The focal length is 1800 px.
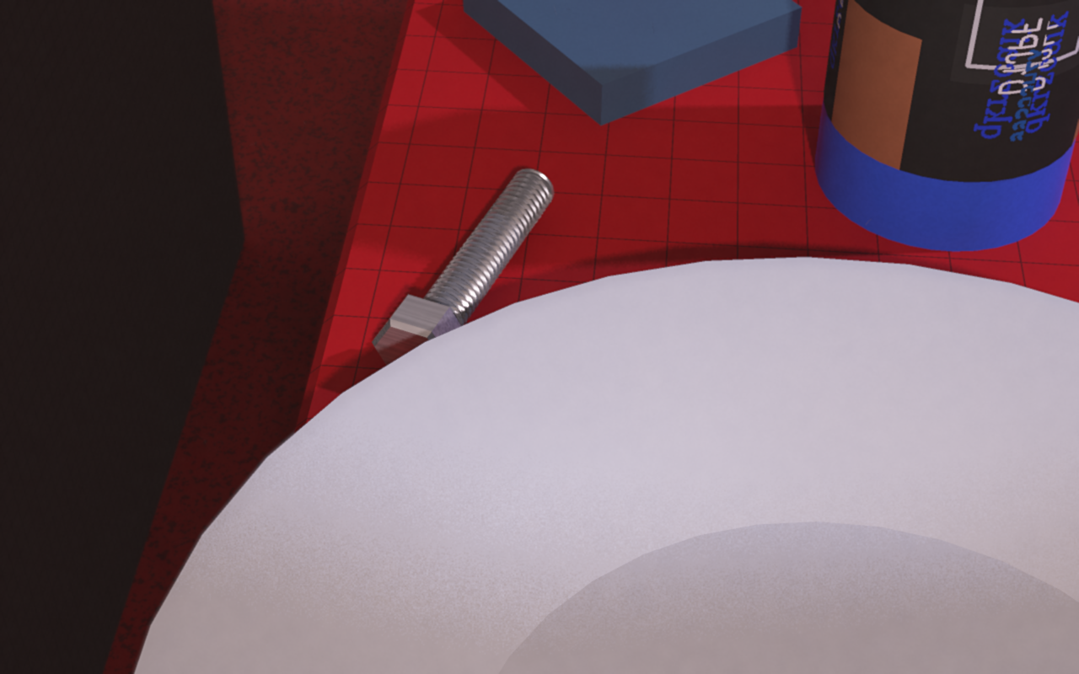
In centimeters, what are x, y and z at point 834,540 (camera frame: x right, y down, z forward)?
(4.2, 2.9, 25.6)

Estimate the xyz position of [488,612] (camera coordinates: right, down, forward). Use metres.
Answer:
(-0.007, 0.037, 0.243)

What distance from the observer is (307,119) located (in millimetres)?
1522

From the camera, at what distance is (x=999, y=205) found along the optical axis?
0.999 feet

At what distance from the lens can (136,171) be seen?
1.100m

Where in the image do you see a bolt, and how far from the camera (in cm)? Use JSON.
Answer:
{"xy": [469, 269], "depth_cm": 29.2}

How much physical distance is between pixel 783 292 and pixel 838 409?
2.0cm

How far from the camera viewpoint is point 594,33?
1.128 ft

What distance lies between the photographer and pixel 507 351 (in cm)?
26.2

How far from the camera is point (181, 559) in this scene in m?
1.161

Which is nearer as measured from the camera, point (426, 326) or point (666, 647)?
point (666, 647)

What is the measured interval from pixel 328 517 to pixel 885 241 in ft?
0.396

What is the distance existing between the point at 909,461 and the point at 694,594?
0.128 feet

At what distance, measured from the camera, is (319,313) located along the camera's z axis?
133.9cm

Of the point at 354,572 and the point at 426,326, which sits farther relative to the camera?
the point at 426,326

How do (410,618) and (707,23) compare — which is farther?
(707,23)

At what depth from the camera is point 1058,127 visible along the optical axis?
298mm

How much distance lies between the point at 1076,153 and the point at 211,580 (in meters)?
0.186
